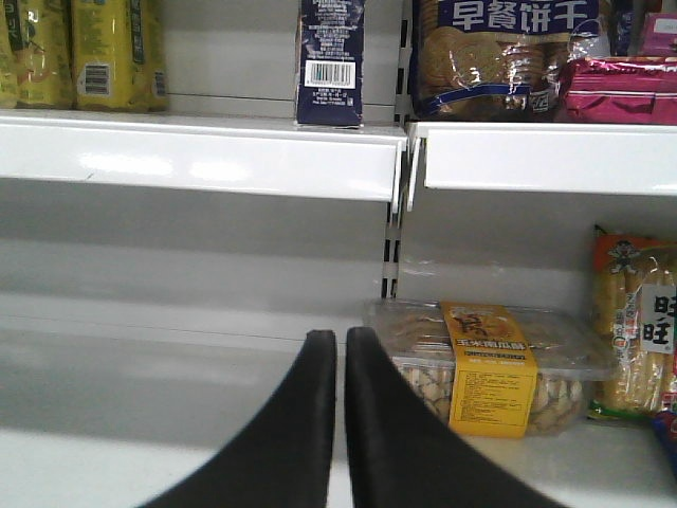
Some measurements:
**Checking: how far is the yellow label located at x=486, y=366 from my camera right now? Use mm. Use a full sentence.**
The yellow label located at x=486, y=366 appears at a camera distance of 472 millimetres.

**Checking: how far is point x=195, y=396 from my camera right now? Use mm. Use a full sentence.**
Point x=195, y=396 appears at a camera distance of 571 millimetres.

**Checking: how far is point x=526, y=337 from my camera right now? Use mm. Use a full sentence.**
Point x=526, y=337 appears at a camera distance of 527 millimetres.

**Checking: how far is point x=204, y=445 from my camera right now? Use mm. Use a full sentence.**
Point x=204, y=445 appears at a camera distance of 493 millimetres.

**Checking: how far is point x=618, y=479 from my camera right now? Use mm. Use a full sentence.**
Point x=618, y=479 appears at a camera distance of 459 millimetres.

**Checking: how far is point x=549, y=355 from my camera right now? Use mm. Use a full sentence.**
Point x=549, y=355 appears at a camera distance of 492 millimetres.

